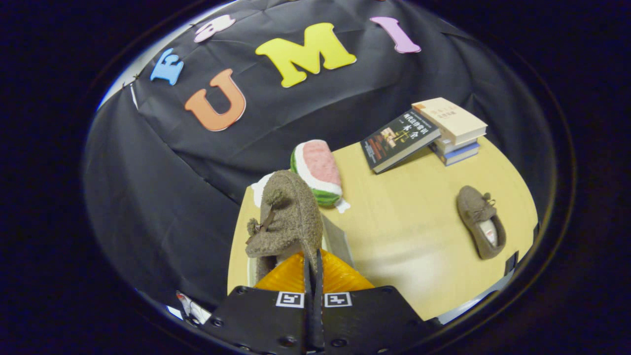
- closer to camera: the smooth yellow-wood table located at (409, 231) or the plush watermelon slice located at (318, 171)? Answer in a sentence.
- In the comparison between the smooth yellow-wood table located at (409, 231) and the plush watermelon slice located at (318, 171), the closer to the camera is the smooth yellow-wood table.
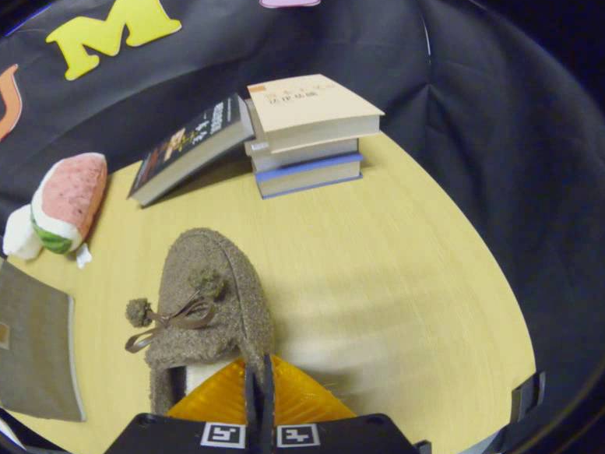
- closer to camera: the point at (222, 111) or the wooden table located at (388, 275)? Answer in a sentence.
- In the comparison between the point at (222, 111) and the wooden table located at (388, 275), the closer to the camera is the wooden table located at (388, 275).
